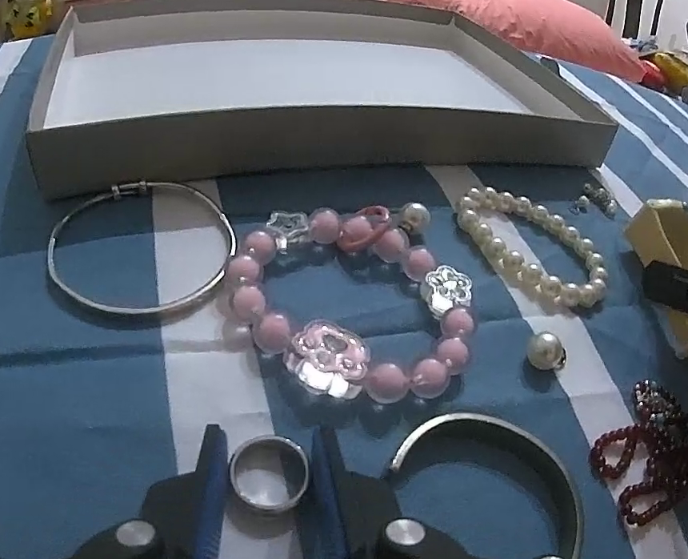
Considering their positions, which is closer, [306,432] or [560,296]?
[306,432]

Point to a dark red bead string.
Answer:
(664, 463)

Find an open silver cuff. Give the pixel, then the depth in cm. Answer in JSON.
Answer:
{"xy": [520, 463], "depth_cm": 13.7}

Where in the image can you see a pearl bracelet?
[532, 255]

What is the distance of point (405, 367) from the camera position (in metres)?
0.148

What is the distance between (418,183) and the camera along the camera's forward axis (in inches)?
9.00

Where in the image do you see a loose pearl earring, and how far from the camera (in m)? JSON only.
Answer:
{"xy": [544, 351], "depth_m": 0.161}

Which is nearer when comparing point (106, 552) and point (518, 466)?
point (106, 552)

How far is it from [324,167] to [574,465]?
6.33 inches

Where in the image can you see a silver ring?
(270, 475)

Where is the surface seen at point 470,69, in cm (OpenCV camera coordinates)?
(10.8, -17.3, 37.2)

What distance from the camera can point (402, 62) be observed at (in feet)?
1.143

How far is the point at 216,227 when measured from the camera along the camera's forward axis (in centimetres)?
18.2

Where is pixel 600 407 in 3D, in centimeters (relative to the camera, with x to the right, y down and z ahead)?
(9.5, 4.4, 15.8)

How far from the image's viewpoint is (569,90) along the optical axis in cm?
30.4

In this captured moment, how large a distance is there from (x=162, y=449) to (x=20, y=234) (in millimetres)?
110

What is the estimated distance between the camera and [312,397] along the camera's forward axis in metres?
0.140

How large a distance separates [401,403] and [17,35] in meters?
2.141

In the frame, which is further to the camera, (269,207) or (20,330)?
(269,207)

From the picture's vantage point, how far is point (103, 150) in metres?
0.171

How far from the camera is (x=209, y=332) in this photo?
14.8 cm

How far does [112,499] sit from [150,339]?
5.2 cm

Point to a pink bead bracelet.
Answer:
(344, 311)
